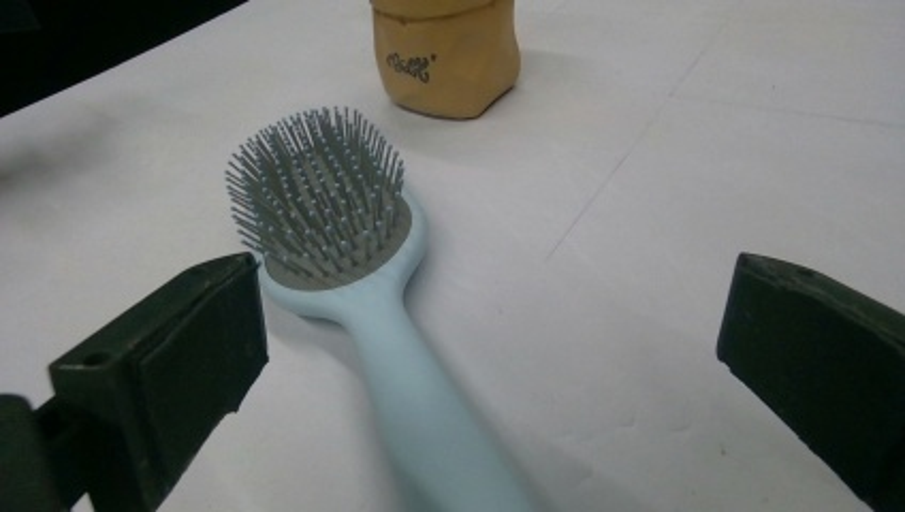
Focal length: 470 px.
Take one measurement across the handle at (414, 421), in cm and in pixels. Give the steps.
Actual size ≈ 2.7 cm
Edge pixels: (385, 439), (460, 394)
Size in pixels = sqrt((460 - 385)^2 + (439 - 394)^2) = 87 px
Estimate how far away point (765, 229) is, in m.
0.171
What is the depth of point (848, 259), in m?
0.155
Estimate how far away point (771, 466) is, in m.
0.118
